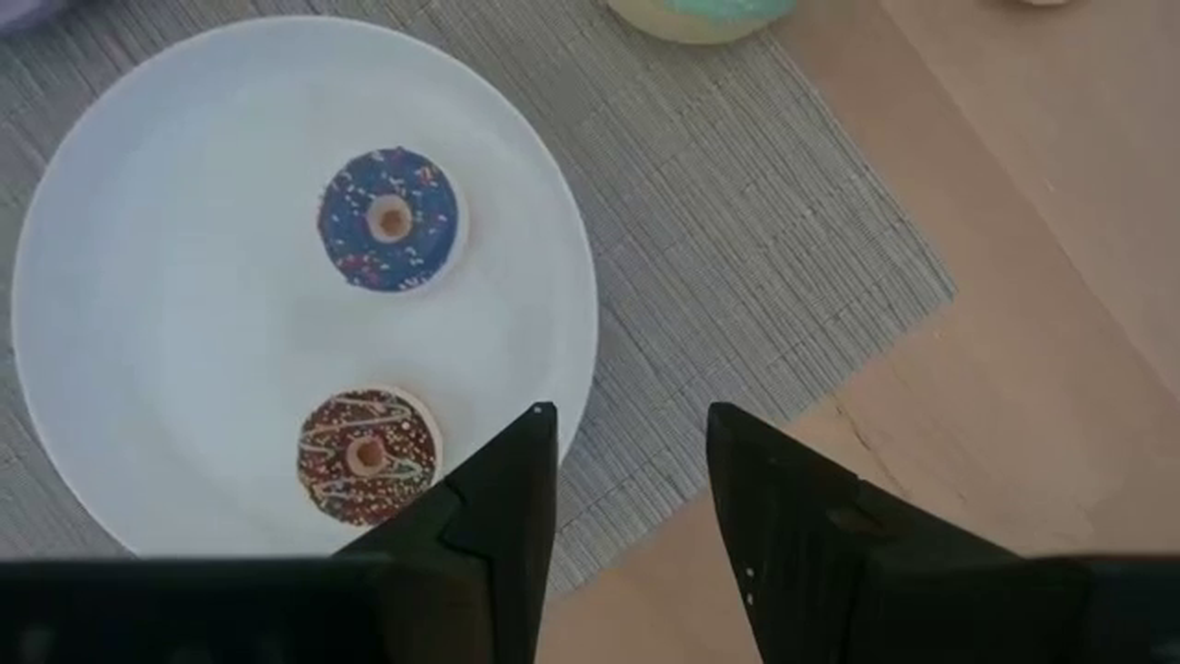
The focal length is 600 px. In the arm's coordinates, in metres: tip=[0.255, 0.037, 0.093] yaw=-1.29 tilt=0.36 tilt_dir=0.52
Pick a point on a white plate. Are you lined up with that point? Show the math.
White plate: at (168, 314)
Where the gripper would land: (645, 383)
Offset right in the picture ~ -0.168 m
Offset up in the picture ~ 0.024 m
Picture right, in the arm's axes = (cos(yaw), sin(yaw)) = (cos(-1.29), sin(-1.29)) = (0.277, -0.961)
Picture up, in the arm's axes = (-sin(yaw), cos(yaw)) = (0.961, 0.277)
Move = offset right * picture right + offset up * picture up = -0.168 * (0.277, -0.961) + 0.024 * (0.961, 0.277) = (-0.023, 0.168) m
Goal = tip + move = (0.255, 0.037) + (-0.023, 0.168) = (0.232, 0.205) m
Length of the move = sqrt((-0.023)**2 + 0.168**2) = 0.170 m
Lined up (within 0.02 m)? 0.170 >= 0.02, so no
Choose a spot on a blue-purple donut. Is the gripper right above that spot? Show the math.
Blue-purple donut: at (389, 220)
Where the gripper would land: (645, 383)
Offset right in the picture ~ -0.082 m
Offset up in the picture ~ 0.054 m
Picture right, in the arm's axes = (cos(yaw), sin(yaw)) = (cos(-1.29), sin(-1.29)) = (0.277, -0.961)
Picture up, in the arm's axes = (-sin(yaw), cos(yaw)) = (0.961, 0.277)
Move = offset right * picture right + offset up * picture up = -0.082 * (0.277, -0.961) + 0.054 * (0.961, 0.277) = (0.029, 0.094) m
Goal = tip + move = (0.255, 0.037) + (0.029, 0.094) = (0.284, 0.131) m
Length of the move = sqrt(0.029**2 + 0.094**2) = 0.098 m
Lined up (within 0.02 m)? 0.098 >= 0.02, so no
